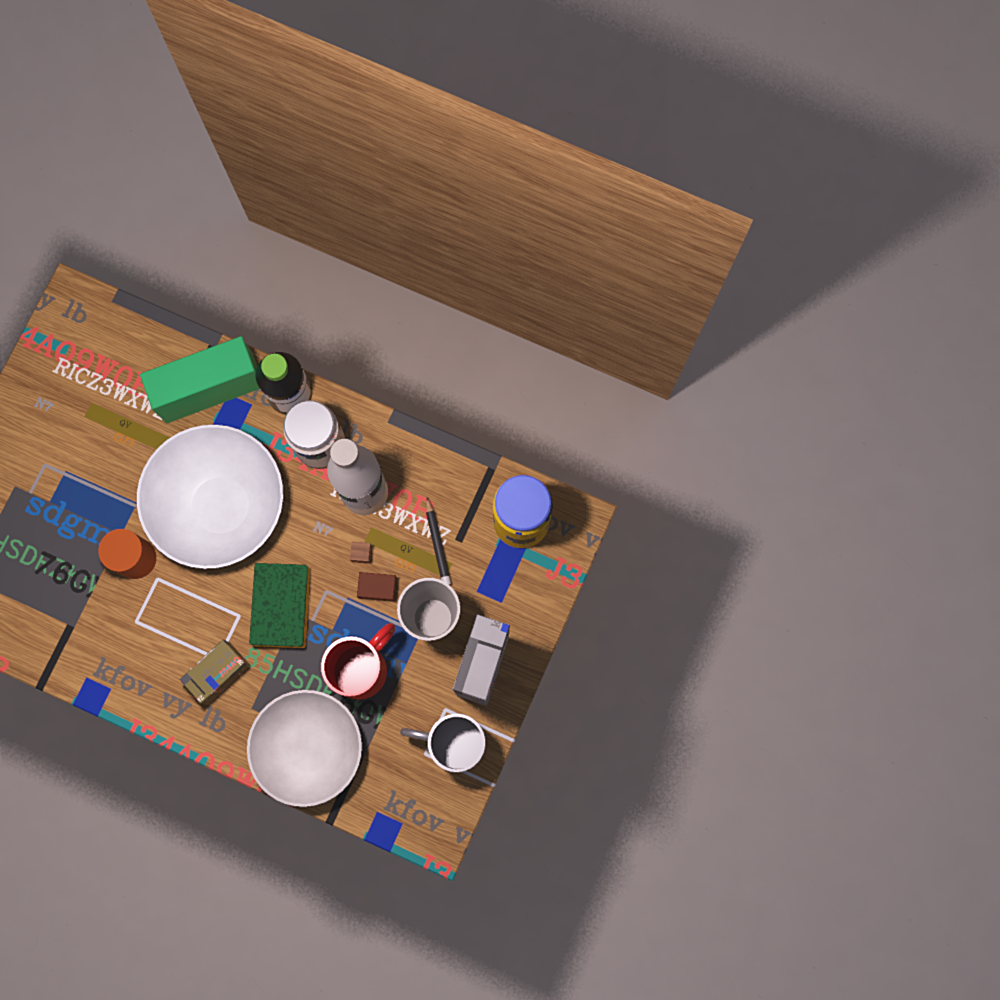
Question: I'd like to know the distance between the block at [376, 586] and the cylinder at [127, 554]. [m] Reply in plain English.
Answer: The distance separating the block at [376, 586] and the cylinder at [127, 554] is roughly 0.30 m.

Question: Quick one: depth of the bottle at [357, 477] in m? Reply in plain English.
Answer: From the lens, the bottle at [357, 477] is about 1.55 m away.

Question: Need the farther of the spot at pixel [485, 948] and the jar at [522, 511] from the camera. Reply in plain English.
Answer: From the camera's viewpoint, the farther of the spot at pixel [485, 948] and the jar at [522, 511] is the spot at pixel [485, 948].

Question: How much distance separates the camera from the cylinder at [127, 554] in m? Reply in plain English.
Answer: The distance between the lens and the cylinder at [127, 554] is 1.63 m.

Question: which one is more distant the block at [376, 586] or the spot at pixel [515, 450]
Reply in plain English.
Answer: Of the block at [376, 586] and the spot at pixel [515, 450], the camera is farther from the spot at pixel [515, 450].

